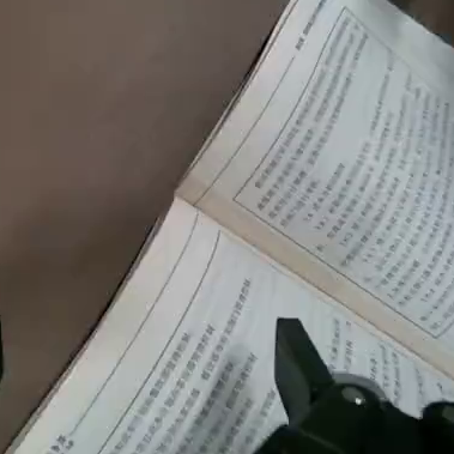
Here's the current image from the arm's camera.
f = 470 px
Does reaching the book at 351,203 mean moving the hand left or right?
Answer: right
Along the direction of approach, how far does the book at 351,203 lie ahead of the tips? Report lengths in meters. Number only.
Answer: 0.057
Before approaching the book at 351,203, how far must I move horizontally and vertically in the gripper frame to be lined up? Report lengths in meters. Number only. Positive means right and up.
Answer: [0.090, 0.031]
